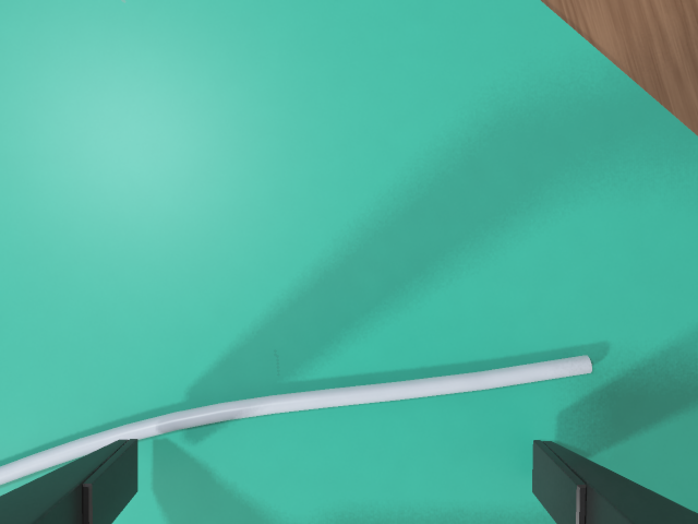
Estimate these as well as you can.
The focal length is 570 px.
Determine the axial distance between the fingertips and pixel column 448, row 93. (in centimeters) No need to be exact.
roughly 1 cm

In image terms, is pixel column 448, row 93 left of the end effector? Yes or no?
no

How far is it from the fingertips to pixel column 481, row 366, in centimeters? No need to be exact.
roughly 5 cm

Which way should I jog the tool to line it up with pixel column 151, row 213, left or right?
left

